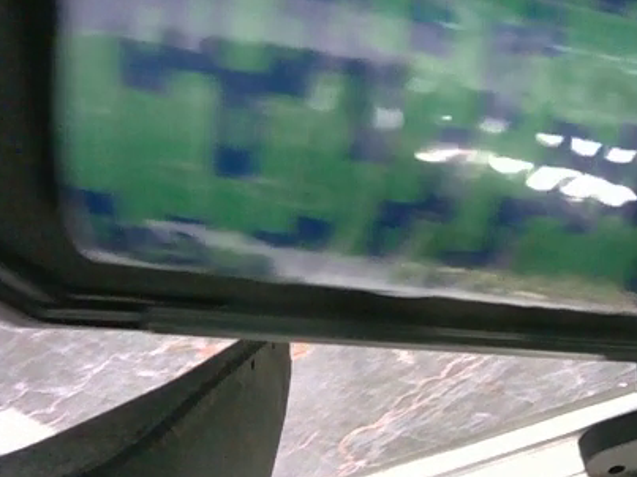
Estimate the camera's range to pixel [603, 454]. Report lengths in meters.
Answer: Approx. 0.207 m
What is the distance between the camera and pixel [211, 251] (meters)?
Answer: Approx. 0.064 m
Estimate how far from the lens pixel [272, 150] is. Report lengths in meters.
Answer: Approx. 0.056 m
